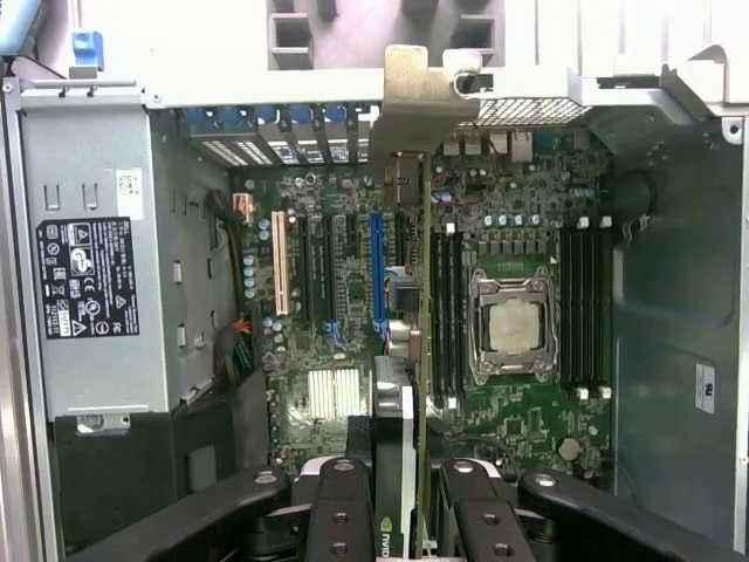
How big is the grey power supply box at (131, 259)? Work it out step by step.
Real size ≈ 16.5 cm
Opposite edges: (120, 104), (142, 411)
Size in pixels = √((142 - 120)² + (411 - 104)²) = 308 px
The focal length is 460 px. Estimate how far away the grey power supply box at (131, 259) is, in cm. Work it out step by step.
Depth = focal length × real size / size in pixels = 460 × 16.5 / 308 = 24.6 cm
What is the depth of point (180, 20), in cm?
39.2
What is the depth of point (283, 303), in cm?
38.3
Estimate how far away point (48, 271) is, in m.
0.24
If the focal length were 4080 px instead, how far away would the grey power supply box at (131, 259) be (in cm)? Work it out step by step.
Depth = focal length × real size / size in pixels = 4080 × 16.5 / 308 = 218.6 cm
